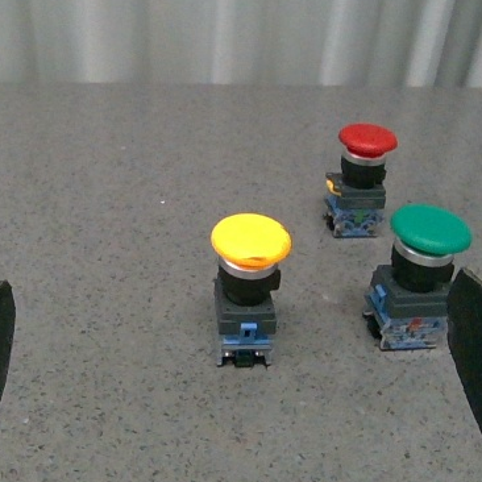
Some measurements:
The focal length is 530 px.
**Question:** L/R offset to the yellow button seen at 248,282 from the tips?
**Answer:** right 1.0 inches

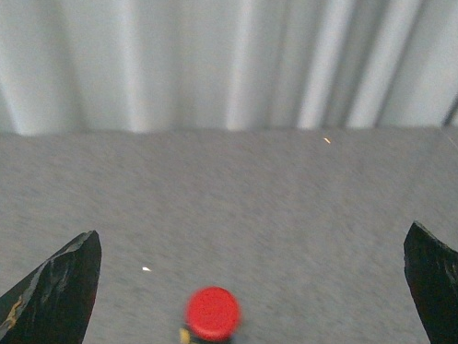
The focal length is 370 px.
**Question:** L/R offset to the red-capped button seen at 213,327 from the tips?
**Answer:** left 0.4 inches

